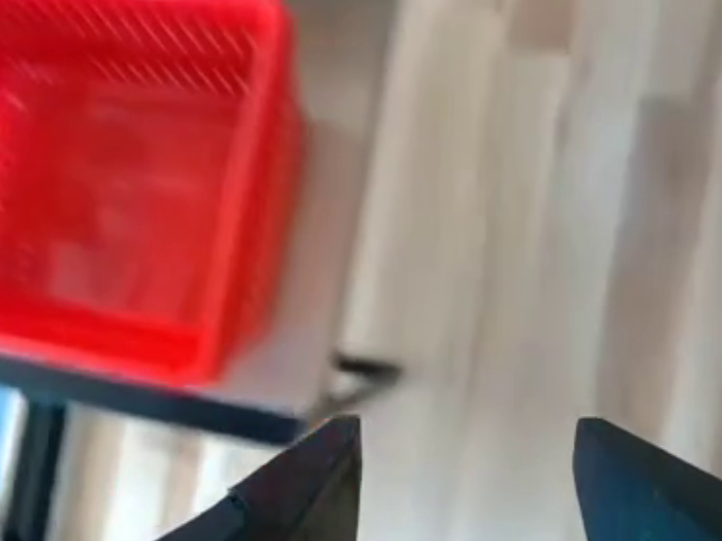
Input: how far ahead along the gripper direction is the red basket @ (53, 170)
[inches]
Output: 6.3 in
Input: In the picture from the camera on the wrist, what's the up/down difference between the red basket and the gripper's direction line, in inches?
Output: Up 1.3 in
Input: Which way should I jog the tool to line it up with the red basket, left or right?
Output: Left
